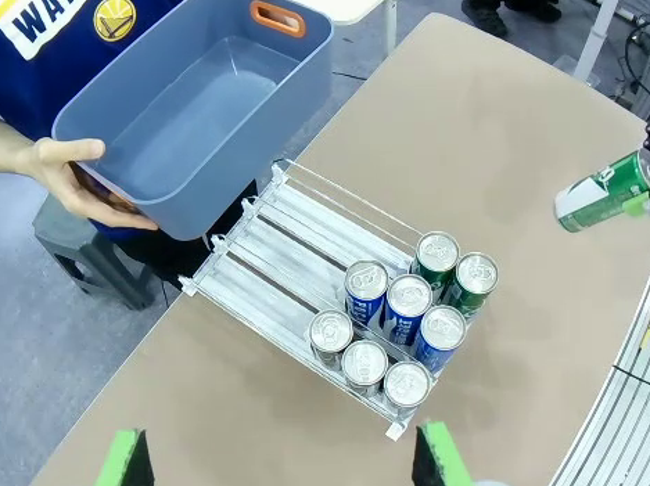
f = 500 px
1. Which one's nearer, the point at (423, 338) or the point at (545, 410)?
1) the point at (545, 410) 2) the point at (423, 338)
2) the point at (423, 338)
2. What's the distance from my viewpoint to the point at (214, 83)?
1) 318 millimeters 2) 611 millimeters
2) 611 millimeters
3. Check: the point at (93, 49) nearer than 410 millimeters to camera?
1) No 2) Yes
1) No
4. Which is nearer in depth, the point at (451, 136) or the point at (74, 14)?
1) the point at (74, 14) 2) the point at (451, 136)
1) the point at (74, 14)
